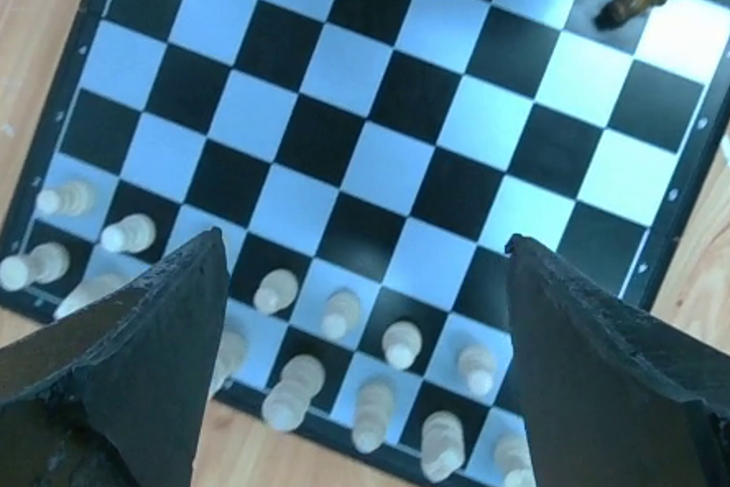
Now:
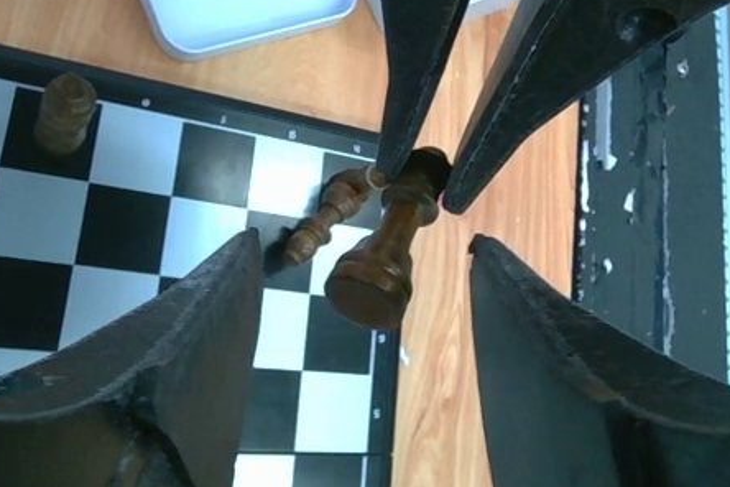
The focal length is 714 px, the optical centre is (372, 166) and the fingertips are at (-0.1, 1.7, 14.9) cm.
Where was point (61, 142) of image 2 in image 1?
out of view
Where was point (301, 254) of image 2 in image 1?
[629, 8]
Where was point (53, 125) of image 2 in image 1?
out of view
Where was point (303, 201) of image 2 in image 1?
out of view
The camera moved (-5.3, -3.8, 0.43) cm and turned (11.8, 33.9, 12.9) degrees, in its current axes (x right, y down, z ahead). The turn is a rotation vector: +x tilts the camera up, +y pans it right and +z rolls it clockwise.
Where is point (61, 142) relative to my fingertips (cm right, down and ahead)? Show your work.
Match in image 1: out of view, so can't triangulate
Estimated depth ≈ 25.4 cm
Right of the camera = (x − centre x) × depth / focal length = (61 − 372) × 25.4 / 714 = -11.1 cm
Down from the camera = (y − centre y) × depth / focal length = (142 − 166) × 25.4 / 714 = -0.9 cm
From the fingertips = (right, down, depth) − fingertips = (-11.1, -0.9, 25.4) − (-0.1, 1.7, 14.9) = (-11.0, -2.6, 10.5) cm
If I closed now, would that point be between the fingertips? no
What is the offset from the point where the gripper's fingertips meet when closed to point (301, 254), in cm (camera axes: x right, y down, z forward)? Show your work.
Match in image 1: (629, 8)
Lens distortion: small
With the camera's turn undone = (629, 8) rotated by (-11.8, -33.9, -12.9) degrees = (170, 159)
Shift in x = 170 − 301 = -131 px
Pixels from centre = 170 − 372 = -202 px
Depth = (focal length × move right − pixels from centre × move ahead) / shift = (714 × (-5.3) − (-202) × 0.43) / (-131) = (-3784.2 − (-86.86)) / (-131) = -3697.34 / (-131) = 28.2 cm
Right of the camera = (x − centre x) × depth / focal length = (301 − 372) × 28.2 / 714 = -2.8 cm
Down from the camera = (y − centre y) × depth / focal length = (254 − 166) × 28.2 / 714 = 3.5 cm
From the fingertips = (right, down, depth) − fingertips = (-2.8, 3.5, 28.2) − (-0.1, 1.7, 14.9) = (-2.7, 1.8, 13.3) cm
If I closed now, would that point be between the fingertips? no
